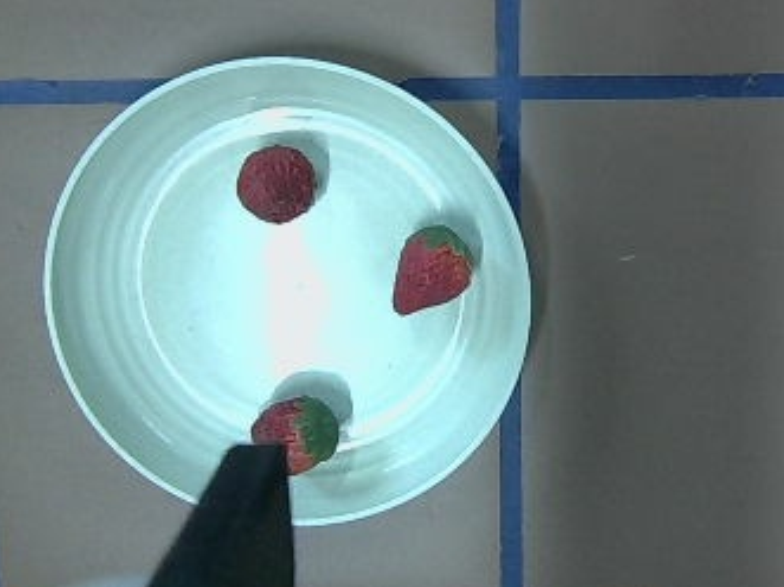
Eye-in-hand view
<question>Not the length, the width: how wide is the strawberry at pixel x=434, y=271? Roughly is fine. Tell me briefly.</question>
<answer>I'd estimate 30 millimeters.</answer>
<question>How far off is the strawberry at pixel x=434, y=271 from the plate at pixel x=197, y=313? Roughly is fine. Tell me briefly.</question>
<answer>Best guess: 113 millimeters.</answer>
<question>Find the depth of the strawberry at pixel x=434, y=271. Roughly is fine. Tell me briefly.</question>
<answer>It's roughly 457 millimeters from the lens.</answer>
